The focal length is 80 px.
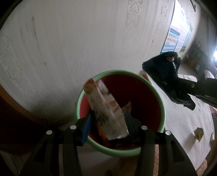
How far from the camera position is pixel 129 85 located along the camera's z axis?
0.29 metres

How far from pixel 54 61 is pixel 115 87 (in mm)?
247

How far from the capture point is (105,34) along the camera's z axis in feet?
0.87

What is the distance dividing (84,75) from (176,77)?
1.171 feet

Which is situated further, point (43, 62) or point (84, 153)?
point (84, 153)

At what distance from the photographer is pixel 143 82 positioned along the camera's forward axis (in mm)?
252

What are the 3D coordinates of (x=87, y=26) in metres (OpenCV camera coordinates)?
(-0.071, -0.218, 0.211)

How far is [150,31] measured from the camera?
0.34m

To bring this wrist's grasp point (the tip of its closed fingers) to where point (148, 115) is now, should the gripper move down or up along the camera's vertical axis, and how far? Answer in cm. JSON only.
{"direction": "down", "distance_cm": 4.6}

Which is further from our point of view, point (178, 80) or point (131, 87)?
point (131, 87)

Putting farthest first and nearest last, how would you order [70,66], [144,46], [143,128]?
1. [144,46]
2. [70,66]
3. [143,128]

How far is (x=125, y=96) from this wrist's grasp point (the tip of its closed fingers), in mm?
197

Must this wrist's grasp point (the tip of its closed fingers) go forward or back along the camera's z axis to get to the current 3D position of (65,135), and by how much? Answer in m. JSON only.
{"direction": "back", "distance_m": 0.070}

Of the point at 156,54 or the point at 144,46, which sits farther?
the point at 156,54

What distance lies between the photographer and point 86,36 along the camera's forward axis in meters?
0.24

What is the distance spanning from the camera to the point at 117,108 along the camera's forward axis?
0.429 feet

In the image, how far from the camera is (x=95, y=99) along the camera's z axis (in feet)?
0.37

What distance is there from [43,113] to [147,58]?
0.81 metres

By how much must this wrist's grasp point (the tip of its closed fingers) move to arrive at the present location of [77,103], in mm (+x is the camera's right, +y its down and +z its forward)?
(-79, -5, 71)

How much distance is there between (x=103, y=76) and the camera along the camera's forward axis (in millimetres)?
258

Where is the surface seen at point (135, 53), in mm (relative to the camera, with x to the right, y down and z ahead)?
(152, -225, 433)

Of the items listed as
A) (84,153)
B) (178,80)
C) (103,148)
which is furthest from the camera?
(84,153)

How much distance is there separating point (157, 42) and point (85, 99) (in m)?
0.61

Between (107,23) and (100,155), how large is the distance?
0.78m

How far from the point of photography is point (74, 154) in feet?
0.14

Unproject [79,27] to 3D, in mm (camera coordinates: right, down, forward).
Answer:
(-95, -210, 200)

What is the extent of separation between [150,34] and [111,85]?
40.1cm
